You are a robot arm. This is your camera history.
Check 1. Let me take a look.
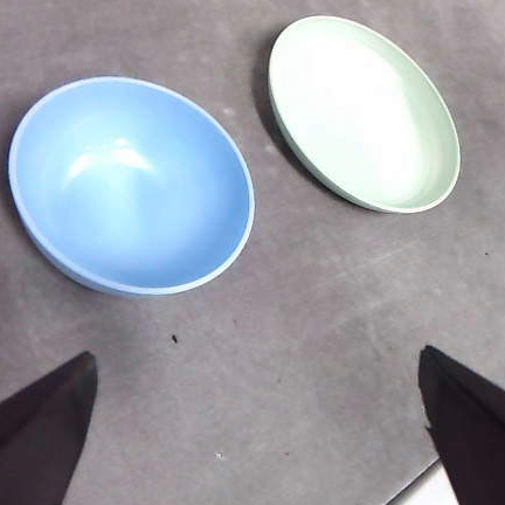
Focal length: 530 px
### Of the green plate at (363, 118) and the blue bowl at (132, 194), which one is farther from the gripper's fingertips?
green plate

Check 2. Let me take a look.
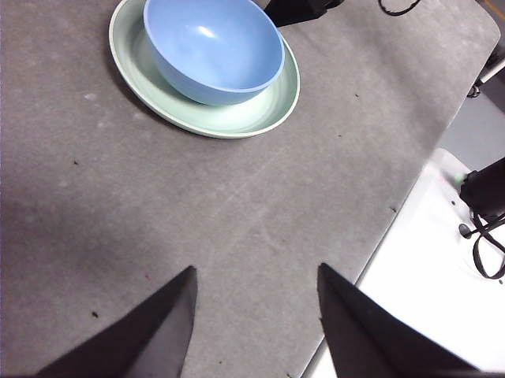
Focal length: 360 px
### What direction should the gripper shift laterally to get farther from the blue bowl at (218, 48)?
right

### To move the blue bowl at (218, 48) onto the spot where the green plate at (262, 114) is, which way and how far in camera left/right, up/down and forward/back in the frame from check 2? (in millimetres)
right by 49, down by 75 and back by 12

